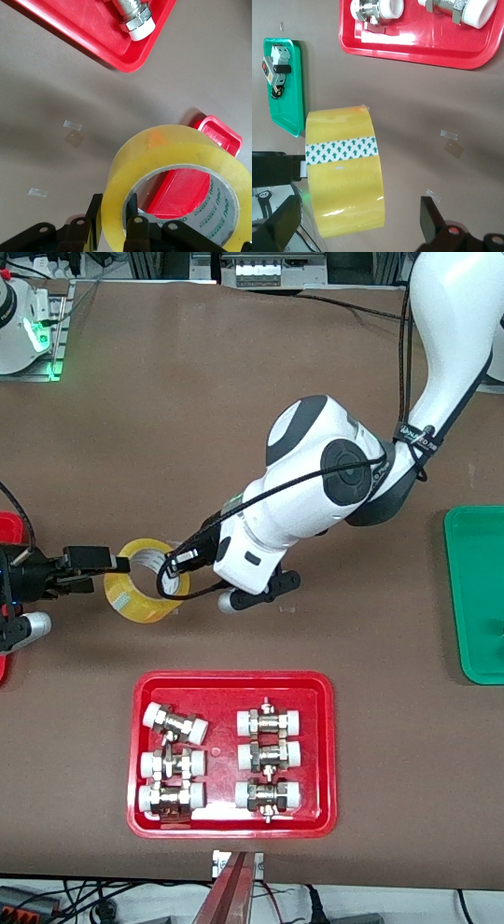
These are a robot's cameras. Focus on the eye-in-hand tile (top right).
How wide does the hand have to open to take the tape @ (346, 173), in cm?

approximately 6.6 cm

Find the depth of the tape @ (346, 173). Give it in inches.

approximately 7.3 in

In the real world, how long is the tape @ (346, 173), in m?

approximately 0.127 m

